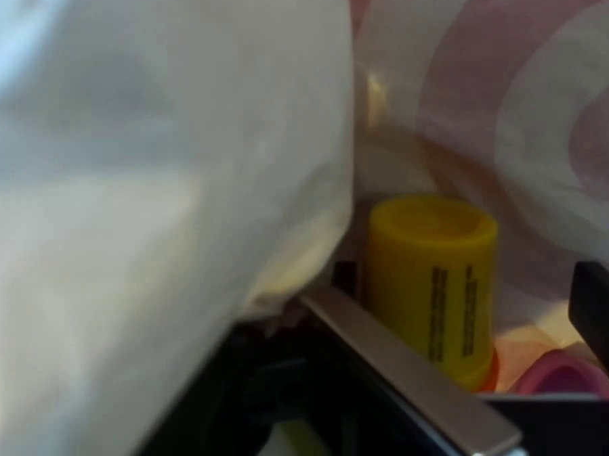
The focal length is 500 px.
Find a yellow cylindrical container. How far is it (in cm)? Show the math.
Pixel: (431, 235)
Opposite edges: (364, 290), (492, 293)
Span in the image = sqrt((492 - 364)^2 + (293 - 290)^2) = 128 px
True span ≈ 3.4 cm
Depth = focal length * true span / span in the image = 500 * 3.4 / 128 = 13.3 cm
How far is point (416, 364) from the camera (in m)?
0.09
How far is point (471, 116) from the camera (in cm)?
14.6
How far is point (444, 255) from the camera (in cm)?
12.2
